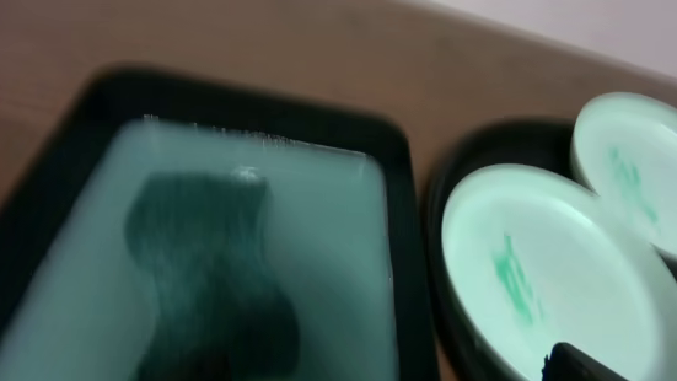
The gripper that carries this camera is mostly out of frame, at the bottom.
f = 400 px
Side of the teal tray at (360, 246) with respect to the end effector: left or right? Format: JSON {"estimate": "left"}
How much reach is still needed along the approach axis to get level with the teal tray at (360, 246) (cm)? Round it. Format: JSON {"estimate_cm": 14}
